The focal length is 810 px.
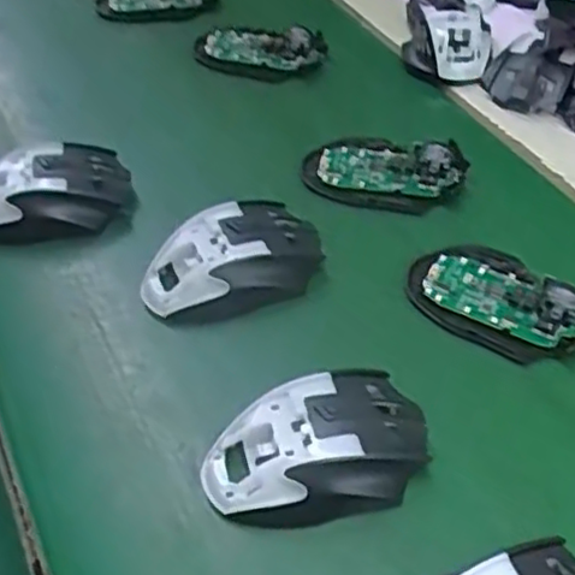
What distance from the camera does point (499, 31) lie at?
0.722 m

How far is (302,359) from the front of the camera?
488 mm

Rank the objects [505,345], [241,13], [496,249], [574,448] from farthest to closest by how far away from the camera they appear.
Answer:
1. [241,13]
2. [496,249]
3. [505,345]
4. [574,448]

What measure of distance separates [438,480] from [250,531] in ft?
0.324

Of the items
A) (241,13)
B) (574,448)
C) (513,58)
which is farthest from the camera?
(241,13)

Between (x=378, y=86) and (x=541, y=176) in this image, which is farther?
(x=378, y=86)

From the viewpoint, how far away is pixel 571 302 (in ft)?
1.529

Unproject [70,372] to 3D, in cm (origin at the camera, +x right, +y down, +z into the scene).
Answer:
(-12.7, 5.0, 48.1)

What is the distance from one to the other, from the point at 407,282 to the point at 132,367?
17.6cm

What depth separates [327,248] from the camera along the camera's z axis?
533 millimetres

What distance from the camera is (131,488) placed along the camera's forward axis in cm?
42.9

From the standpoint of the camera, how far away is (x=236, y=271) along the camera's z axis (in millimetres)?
498

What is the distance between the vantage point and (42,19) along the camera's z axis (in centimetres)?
77.0

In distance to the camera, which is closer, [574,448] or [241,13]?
[574,448]

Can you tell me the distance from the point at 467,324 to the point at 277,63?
321 millimetres

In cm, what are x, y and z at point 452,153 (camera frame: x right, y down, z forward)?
(11.6, -9.4, 56.7)

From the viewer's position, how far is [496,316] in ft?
1.584

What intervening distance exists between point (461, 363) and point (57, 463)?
232mm

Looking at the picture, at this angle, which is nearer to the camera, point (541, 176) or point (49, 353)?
point (49, 353)

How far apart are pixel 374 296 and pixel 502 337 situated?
0.082 m

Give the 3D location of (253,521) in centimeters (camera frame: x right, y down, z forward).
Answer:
(-1.7, 11.6, 40.4)

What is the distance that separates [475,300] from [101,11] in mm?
495

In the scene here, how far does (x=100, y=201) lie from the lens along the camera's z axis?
1.884ft
